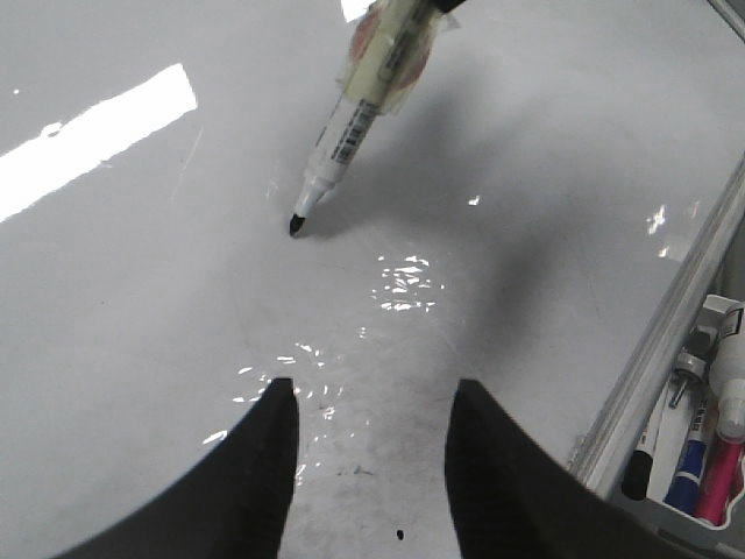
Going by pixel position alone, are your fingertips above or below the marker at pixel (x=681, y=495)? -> The fingertips appear above the marker at pixel (x=681, y=495) in the picture.
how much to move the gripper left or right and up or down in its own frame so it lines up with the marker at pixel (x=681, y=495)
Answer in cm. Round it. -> Shift 21 centimeters to the right and 21 centimeters down.
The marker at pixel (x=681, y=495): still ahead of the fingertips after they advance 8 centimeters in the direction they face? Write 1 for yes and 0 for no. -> 1
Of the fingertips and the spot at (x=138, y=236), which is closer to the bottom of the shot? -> The fingertips are nearer the bottom of the shot than the spot at (x=138, y=236).
